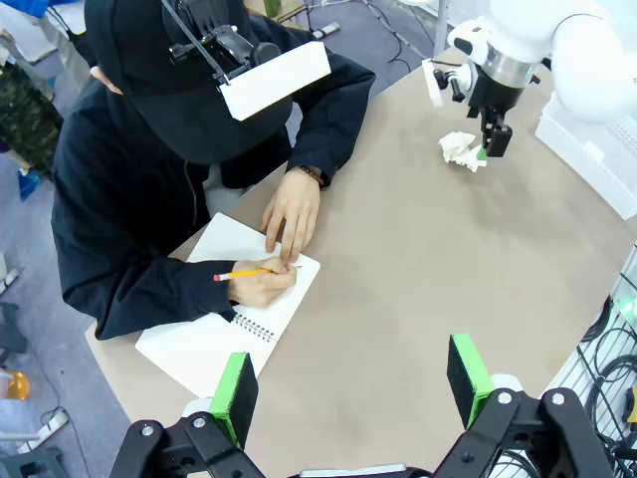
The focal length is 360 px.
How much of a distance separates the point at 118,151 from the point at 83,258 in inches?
7.04

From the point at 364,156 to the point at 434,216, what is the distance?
0.540 feet

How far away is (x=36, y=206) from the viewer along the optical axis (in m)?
1.735

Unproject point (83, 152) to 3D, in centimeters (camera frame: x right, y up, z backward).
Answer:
(-36.3, 14.1, -46.5)

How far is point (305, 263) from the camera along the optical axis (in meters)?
0.570

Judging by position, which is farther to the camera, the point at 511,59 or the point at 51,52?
the point at 51,52

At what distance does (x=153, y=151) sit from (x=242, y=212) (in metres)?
0.187

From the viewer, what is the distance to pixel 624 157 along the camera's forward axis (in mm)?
571

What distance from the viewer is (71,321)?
146.4 centimetres

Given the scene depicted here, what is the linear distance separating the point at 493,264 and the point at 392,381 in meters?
0.249

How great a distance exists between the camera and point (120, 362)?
0.541 m

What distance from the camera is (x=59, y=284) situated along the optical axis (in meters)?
1.538

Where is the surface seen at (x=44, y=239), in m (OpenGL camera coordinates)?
(-1.558, 0.024, -1.645)

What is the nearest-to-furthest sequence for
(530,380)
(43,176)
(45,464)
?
(530,380), (45,464), (43,176)

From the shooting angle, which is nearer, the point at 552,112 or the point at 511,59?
the point at 511,59

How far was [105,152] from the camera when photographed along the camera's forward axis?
49.1 centimetres

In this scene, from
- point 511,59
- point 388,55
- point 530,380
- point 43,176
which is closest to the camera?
point 511,59

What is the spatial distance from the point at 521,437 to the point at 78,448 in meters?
1.901

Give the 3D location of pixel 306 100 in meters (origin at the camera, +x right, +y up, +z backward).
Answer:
(-0.021, 0.271, -0.644)

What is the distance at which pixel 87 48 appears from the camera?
1.215 meters

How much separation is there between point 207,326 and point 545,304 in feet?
1.822

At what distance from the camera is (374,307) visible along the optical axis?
0.538 m

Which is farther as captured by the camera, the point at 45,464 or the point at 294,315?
the point at 45,464
